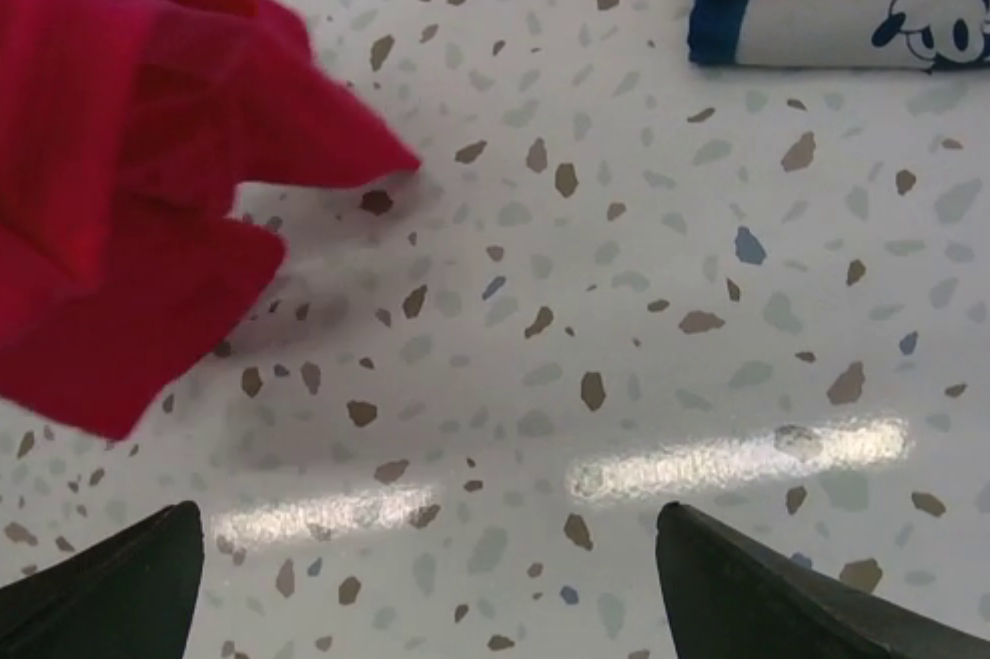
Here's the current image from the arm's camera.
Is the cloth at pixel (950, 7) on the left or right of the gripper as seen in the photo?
right
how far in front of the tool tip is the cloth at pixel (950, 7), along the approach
about 0.280m
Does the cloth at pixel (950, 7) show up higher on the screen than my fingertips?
yes
